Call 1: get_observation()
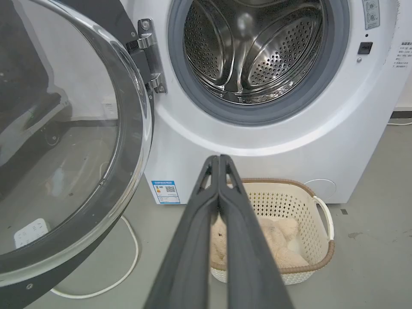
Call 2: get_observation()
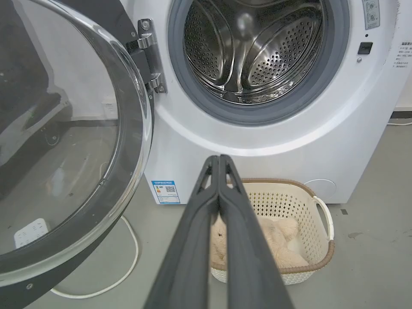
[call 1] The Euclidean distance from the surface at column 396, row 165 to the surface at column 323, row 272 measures 57.1 cm.
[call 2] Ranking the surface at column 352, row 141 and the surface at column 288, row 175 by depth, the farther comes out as the surface at column 288, row 175.
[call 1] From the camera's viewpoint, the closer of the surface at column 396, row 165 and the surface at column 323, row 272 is the surface at column 323, row 272.
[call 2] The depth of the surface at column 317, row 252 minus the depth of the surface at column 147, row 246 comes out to -17.3 cm.
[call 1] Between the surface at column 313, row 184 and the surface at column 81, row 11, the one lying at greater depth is the surface at column 313, row 184.
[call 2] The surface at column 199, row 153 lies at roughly 54.5 cm from the camera.
